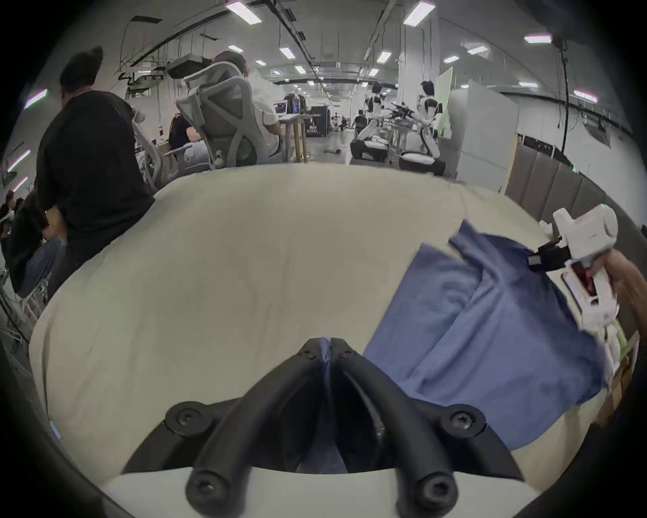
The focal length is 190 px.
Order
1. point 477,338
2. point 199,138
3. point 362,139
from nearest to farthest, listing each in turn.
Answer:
point 477,338
point 199,138
point 362,139

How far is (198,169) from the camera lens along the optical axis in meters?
1.215

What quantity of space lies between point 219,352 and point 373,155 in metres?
3.718

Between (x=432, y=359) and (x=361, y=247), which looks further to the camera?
(x=361, y=247)

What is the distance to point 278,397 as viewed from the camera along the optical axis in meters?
0.060

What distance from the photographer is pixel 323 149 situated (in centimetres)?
400.0

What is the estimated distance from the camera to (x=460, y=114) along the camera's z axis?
1924mm

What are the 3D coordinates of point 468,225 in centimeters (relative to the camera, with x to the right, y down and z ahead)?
(33.4, -7.8, 35.9)

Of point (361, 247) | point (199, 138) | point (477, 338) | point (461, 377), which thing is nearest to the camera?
point (461, 377)

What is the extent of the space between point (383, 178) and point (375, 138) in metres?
3.438

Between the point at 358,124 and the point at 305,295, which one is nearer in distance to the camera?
the point at 305,295

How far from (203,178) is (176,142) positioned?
107.8 centimetres

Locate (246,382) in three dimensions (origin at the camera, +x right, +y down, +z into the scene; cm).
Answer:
(-7.8, 12.5, 15.8)

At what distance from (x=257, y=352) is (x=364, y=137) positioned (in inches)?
149.65

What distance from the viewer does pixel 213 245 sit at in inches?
13.20

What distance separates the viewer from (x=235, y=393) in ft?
0.484

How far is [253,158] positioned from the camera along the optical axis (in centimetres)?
95.8

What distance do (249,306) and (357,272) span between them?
0.161 metres

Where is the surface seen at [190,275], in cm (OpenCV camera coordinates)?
(-22.2, 2.6, 27.1)

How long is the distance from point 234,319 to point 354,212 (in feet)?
1.117

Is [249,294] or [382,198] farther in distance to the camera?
[382,198]

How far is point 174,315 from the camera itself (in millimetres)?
210

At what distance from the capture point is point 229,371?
0.541 feet
